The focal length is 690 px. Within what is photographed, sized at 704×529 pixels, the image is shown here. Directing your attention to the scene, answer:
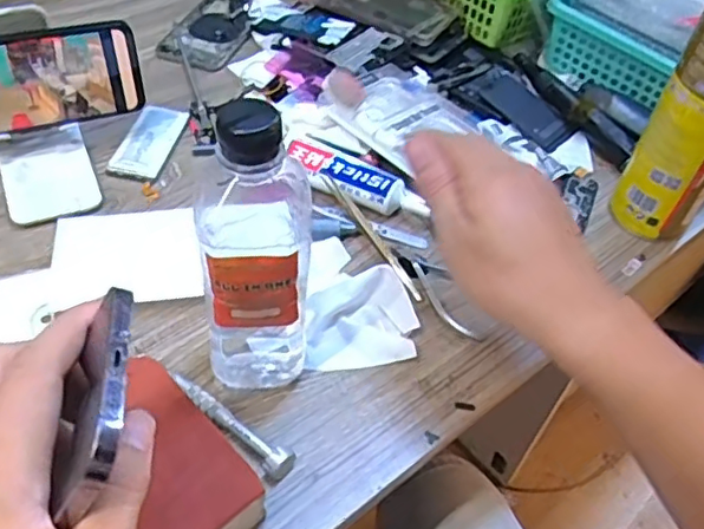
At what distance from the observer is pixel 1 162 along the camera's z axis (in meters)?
0.540

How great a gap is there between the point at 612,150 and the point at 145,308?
41.2cm

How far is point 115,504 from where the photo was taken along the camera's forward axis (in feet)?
0.766

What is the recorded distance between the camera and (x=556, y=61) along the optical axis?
26.98 inches

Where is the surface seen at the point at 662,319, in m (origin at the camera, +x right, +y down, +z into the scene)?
(0.660, 0.117, 1.462)

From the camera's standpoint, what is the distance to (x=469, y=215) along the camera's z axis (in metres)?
0.375

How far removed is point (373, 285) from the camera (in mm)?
477

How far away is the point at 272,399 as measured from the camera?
1.412 feet

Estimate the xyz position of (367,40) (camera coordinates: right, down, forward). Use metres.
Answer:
(0.015, -0.214, 0.656)

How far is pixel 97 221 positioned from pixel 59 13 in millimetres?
348

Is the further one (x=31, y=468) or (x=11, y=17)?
(x=11, y=17)

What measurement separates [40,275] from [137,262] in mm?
65

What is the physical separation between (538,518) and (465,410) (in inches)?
33.98

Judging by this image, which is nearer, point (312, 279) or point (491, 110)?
point (312, 279)

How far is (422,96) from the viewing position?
60.5 cm

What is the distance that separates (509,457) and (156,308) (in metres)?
0.860

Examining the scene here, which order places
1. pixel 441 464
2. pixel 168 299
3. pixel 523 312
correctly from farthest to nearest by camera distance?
pixel 441 464 > pixel 168 299 > pixel 523 312

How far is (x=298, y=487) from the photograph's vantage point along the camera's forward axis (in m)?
0.398

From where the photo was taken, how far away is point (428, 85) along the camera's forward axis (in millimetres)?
635

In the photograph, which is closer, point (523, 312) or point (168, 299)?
point (523, 312)

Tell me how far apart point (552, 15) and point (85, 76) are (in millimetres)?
433

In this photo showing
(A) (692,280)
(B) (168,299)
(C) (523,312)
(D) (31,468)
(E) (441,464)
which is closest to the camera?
(D) (31,468)

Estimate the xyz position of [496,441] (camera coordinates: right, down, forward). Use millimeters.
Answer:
(246, 301, 1169)
